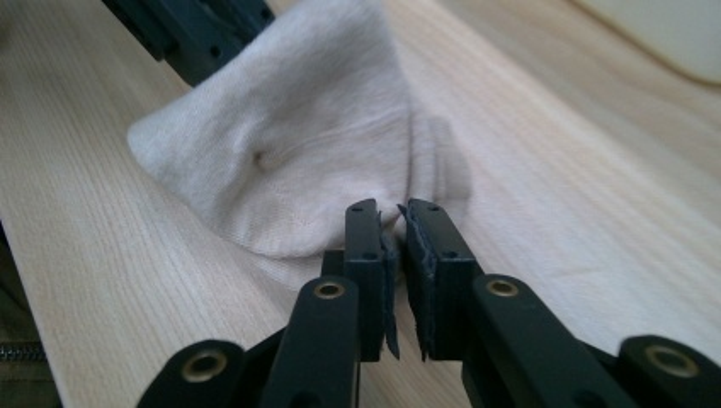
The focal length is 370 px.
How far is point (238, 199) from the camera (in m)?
0.096
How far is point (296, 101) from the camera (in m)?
0.091
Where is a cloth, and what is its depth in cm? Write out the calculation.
Location: (301, 135)
Edges: (192, 210), (408, 88)
Apparent span = √((408 - 192)² + (210 - 88)²) = 248 px
True span ≈ 6.4 cm
Distance from the camera = focal length × true span / apparent span = 370 × 6.4 / 248 = 9.5 cm
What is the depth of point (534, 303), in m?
0.062
